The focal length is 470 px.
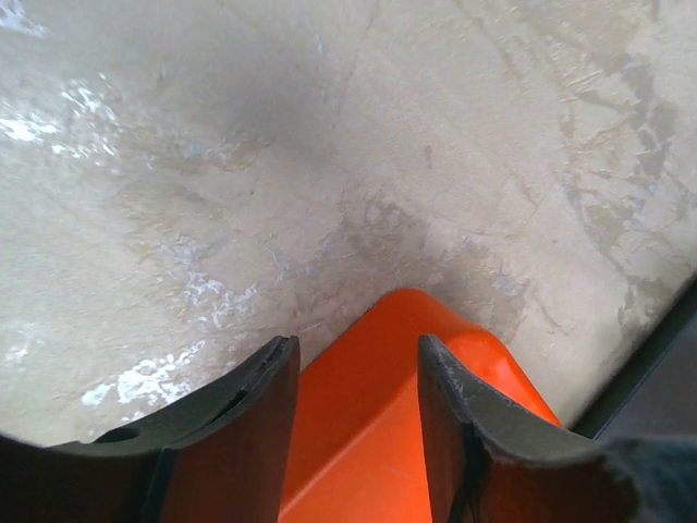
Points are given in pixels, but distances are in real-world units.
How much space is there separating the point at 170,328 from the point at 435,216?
0.137 metres

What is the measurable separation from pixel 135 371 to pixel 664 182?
13.20 inches

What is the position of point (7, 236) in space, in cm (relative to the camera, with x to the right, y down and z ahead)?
(-12.4, -0.9, 17.8)

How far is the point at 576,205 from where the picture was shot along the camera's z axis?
27.6cm

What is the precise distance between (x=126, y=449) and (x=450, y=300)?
216mm

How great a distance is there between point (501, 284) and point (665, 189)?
0.472 ft

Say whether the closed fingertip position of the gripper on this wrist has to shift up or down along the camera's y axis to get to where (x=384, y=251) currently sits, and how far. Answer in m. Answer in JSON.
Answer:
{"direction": "up", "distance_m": 0.032}

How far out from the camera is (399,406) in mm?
183

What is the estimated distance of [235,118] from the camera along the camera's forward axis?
0.641 ft

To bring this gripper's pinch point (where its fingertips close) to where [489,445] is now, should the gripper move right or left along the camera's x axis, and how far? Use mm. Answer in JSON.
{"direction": "right", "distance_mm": 17}

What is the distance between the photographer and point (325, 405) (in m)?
0.202

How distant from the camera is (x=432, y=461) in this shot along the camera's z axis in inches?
4.23

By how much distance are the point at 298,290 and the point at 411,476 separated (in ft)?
0.317

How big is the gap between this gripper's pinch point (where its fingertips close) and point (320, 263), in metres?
0.083

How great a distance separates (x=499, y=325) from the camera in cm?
27.8

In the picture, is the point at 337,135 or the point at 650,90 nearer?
the point at 337,135

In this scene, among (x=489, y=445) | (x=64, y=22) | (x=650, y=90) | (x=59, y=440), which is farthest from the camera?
(x=650, y=90)

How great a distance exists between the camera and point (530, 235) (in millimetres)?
269

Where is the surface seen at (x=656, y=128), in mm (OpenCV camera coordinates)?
(197, -85, 284)

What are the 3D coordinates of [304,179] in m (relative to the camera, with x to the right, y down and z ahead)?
(-0.019, -0.037, 0.212)

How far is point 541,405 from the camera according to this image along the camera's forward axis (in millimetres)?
210

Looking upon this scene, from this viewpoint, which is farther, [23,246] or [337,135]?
[337,135]

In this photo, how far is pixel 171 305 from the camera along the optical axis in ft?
0.675

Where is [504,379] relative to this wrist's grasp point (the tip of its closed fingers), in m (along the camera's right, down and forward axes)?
(0.064, 0.024, 0.046)

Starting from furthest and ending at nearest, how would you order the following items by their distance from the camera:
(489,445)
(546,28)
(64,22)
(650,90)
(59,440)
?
(650,90), (546,28), (59,440), (64,22), (489,445)

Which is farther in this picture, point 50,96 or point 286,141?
point 286,141

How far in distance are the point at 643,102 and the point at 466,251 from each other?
0.149 m
